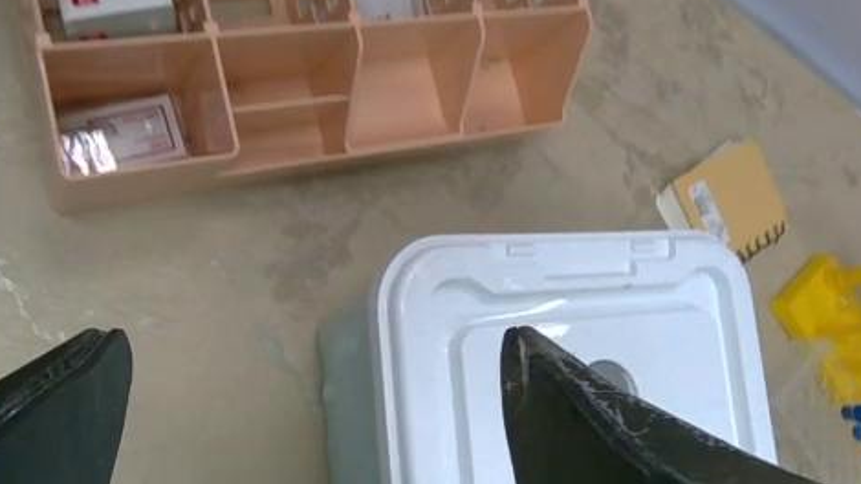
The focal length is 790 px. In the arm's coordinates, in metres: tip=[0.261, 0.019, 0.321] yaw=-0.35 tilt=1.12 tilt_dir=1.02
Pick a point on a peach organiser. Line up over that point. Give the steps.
Peach organiser: at (299, 77)
Going straight down, the gripper lands at: (117, 388)
Gap right in the image ≈ 0.088 m
Gap up in the image ≈ 0.182 m
Image right, in the arm's axes = (cos(yaw), sin(yaw)) = (cos(-0.35), sin(-0.35)) = (0.939, -0.343)
Image up, in the arm's axes = (-sin(yaw), cos(yaw)) = (0.343, 0.939)
Move = gap right × image right + gap up × image up = 0.088 × (0.939, -0.343) + 0.182 × (0.343, 0.939) = (0.145, 0.141) m
New position = tip + move = (0.261, 0.019) + (0.145, 0.141) = (0.406, 0.160) m
Distance to move = √(0.145² + 0.141²) = 0.202 m
Already lined up (within 0.02 m)? 0.202 ≥ 0.02, so no
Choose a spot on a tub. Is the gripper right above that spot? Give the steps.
Tub: at (446, 461)
Going straight down, the gripper lands at: (117, 388)
Gap right in the image ≈ 0.113 m
Gap up in the image ≈ -0.031 m
Image right, in the arm's axes = (cos(yaw), sin(yaw)) = (cos(-0.35), sin(-0.35)) = (0.939, -0.343)
Image up, in the arm's axes = (-sin(yaw), cos(yaw)) = (0.343, 0.939)
Move = gap right × image right + gap up × image up = 0.113 × (0.939, -0.343) + (-0.031) × (0.343, 0.939) = (0.095, -0.068) m
New position = tip + move = (0.261, 0.019) + (0.095, -0.068) = (0.356, -0.049) m
Distance to move = √(0.095² + (-0.068)²) = 0.117 m
Lined up (within 0.02 m)? 0.117 ≥ 0.02, so no
